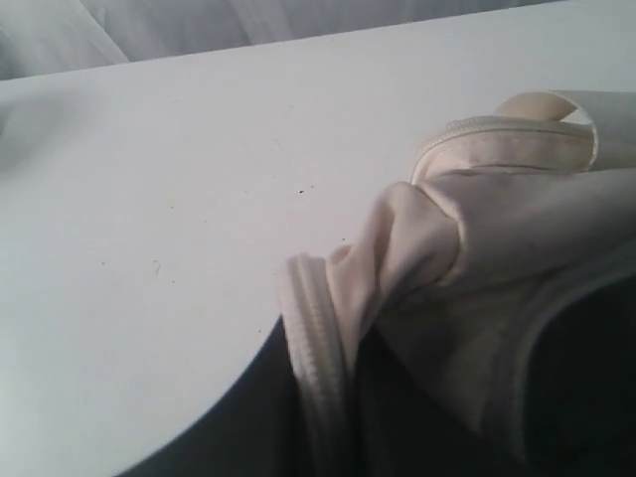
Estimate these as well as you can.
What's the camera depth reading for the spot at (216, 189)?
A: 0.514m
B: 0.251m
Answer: A: 0.514m
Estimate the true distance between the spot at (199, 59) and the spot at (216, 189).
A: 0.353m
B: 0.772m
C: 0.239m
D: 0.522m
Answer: C: 0.239m
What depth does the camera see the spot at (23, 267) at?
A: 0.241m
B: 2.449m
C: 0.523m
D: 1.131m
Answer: C: 0.523m
